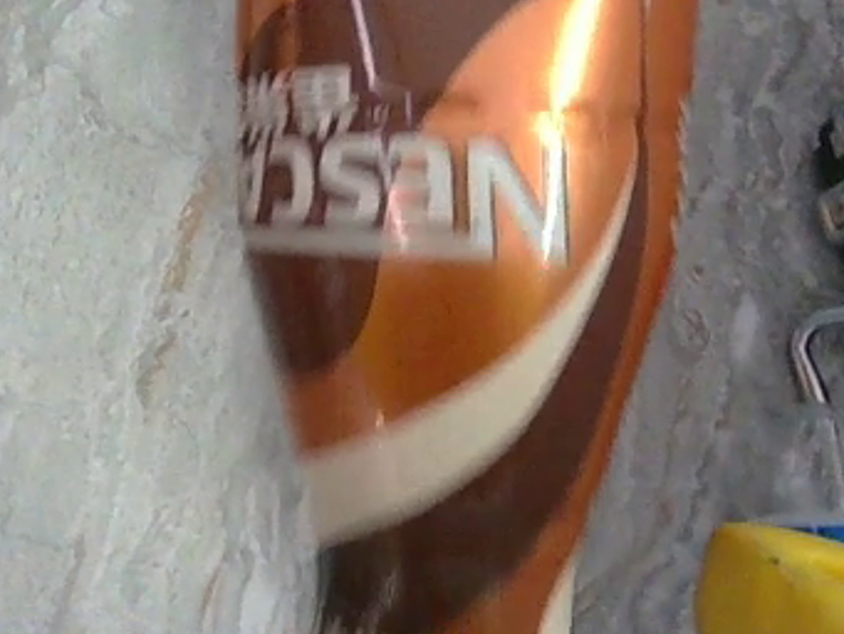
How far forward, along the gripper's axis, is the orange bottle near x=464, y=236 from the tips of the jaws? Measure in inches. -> Still 1.0 in.
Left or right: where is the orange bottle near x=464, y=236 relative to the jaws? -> Right, as far as I can tell.
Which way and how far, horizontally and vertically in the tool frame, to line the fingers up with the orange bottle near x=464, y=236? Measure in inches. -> It's 0.6 in right and 1.0 in up in the gripper's frame.
